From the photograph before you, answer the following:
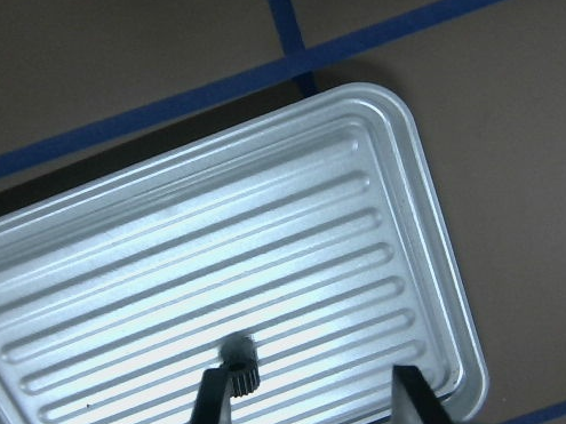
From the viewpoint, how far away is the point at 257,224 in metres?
0.27

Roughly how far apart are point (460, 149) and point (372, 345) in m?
0.11

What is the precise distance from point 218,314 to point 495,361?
15.8 centimetres

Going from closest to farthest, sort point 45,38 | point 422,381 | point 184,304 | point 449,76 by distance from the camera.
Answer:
point 422,381, point 45,38, point 449,76, point 184,304

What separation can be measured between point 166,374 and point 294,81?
167 mm

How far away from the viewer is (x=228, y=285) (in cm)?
27.3

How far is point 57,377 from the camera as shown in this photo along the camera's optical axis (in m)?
0.28

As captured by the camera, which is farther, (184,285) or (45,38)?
(184,285)

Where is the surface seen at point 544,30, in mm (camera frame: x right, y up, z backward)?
(123, 86, -251)

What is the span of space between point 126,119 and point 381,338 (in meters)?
0.17

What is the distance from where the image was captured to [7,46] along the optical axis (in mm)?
232

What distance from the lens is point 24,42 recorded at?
23.2cm

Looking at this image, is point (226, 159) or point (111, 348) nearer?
point (226, 159)

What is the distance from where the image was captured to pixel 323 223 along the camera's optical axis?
26.8 centimetres

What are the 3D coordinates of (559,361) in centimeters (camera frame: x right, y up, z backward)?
(15.7, -8.5, -30.6)

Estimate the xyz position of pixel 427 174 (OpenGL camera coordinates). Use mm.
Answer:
(69, 18, -255)

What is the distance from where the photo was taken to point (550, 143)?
268 millimetres

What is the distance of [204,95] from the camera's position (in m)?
0.25

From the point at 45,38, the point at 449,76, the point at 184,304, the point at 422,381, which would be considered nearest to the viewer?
the point at 422,381

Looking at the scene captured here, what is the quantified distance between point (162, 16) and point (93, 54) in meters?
0.04

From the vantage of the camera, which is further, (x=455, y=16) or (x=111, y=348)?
(x=111, y=348)

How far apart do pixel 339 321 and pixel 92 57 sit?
0.18m

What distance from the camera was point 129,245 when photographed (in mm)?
262
